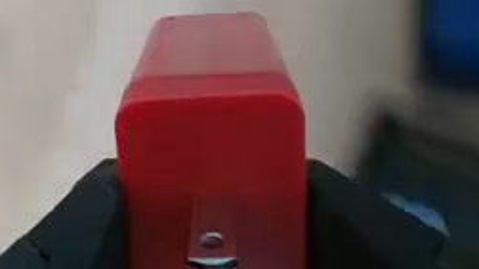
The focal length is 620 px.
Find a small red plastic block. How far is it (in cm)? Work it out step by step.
Location: (210, 121)
Edge pixels: (124, 188), (305, 182)
Apparent span = sqrt((305 - 124)^2 + (188 - 182)^2) = 181 px
Real span: about 2.7 cm
Distance = focal length * real span / apparent span = 620 * 2.7 / 181 = 9.2 cm
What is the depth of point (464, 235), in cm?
32.5
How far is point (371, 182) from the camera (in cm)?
33.3
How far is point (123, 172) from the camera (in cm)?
9.3
